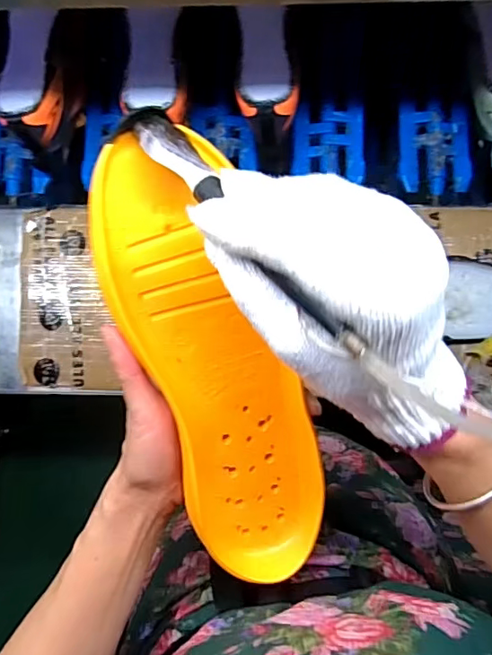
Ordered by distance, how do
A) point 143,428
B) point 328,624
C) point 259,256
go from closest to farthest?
point 259,256
point 328,624
point 143,428

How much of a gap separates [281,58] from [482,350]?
0.394m

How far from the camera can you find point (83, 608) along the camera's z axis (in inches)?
12.77

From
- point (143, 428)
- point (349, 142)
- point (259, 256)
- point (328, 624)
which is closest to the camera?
point (259, 256)

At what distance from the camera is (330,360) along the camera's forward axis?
8.74 inches

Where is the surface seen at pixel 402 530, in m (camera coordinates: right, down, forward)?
(0.127, 0.165, 0.420)

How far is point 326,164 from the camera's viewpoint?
67.1 cm

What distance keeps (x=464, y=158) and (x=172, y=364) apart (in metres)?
0.544

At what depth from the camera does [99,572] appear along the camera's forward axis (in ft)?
1.070

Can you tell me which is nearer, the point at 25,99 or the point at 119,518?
the point at 119,518

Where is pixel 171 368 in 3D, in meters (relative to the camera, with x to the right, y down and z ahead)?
(-0.043, 0.023, 0.296)

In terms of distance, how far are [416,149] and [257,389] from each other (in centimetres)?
48.7

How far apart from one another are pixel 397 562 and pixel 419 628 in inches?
5.29

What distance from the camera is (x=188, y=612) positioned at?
0.383 metres

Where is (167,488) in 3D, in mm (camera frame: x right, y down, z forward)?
(-50, 102, 327)

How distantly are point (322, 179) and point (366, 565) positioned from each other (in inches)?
11.31

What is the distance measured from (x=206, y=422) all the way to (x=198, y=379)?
2.7 centimetres

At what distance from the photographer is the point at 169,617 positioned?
1.270 feet

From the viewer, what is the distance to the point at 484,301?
0.601 metres

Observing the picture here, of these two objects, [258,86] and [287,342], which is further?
[258,86]

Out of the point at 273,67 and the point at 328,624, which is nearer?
the point at 328,624

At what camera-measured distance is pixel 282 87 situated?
0.576 metres

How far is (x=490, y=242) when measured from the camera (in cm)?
62.0
